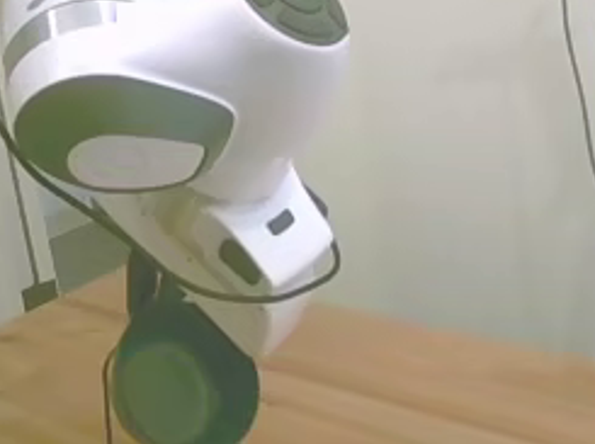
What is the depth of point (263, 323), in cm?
60.4
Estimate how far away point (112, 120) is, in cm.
46.2
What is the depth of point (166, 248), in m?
0.65
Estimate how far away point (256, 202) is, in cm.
57.0
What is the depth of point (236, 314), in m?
0.63
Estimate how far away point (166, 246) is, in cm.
64.6
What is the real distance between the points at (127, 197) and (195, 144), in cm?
17.6
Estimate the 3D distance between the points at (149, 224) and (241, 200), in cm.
10.7
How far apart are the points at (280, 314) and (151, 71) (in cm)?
19.9
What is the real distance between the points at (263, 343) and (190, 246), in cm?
7.9
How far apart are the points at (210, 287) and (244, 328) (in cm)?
3.5
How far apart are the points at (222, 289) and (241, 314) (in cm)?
2.0
